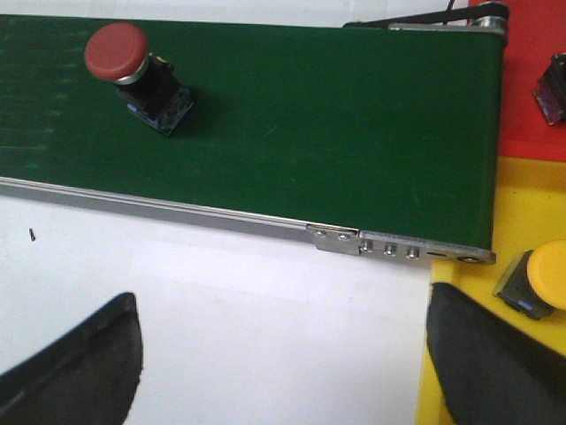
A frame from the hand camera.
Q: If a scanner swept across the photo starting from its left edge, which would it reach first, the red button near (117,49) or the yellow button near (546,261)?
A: the red button
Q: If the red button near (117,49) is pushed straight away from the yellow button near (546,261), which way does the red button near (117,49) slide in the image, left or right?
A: left
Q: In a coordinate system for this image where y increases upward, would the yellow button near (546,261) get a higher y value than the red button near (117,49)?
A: no
